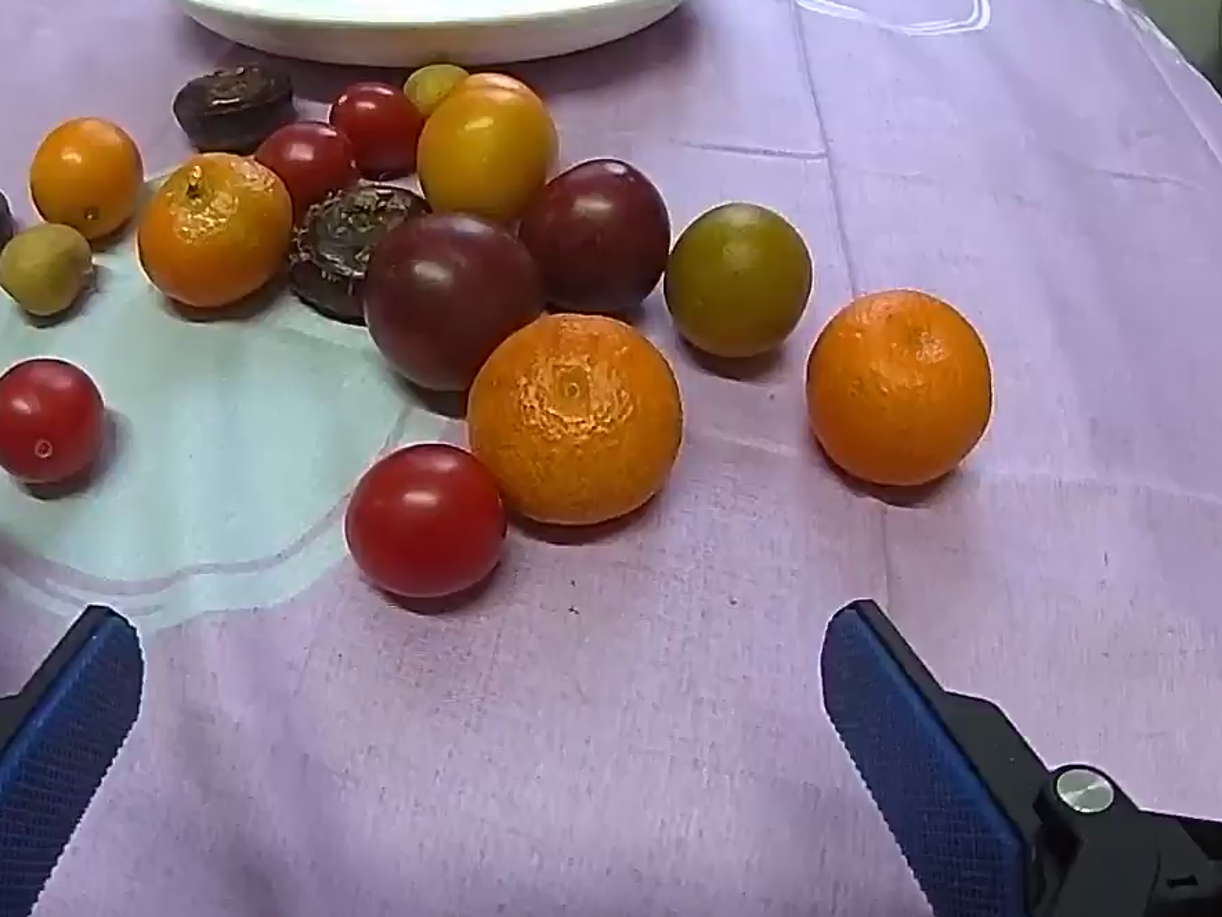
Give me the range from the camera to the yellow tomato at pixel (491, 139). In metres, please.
approx. 0.213 metres

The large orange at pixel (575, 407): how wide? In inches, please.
approx. 1.7 inches

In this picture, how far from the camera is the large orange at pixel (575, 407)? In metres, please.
approx. 0.164 metres

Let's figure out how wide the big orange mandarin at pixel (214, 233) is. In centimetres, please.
approx. 4.3 centimetres

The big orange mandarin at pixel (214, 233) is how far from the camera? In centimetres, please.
approx. 20.7 centimetres

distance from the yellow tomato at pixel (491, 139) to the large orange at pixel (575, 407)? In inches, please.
approx. 3.3 inches

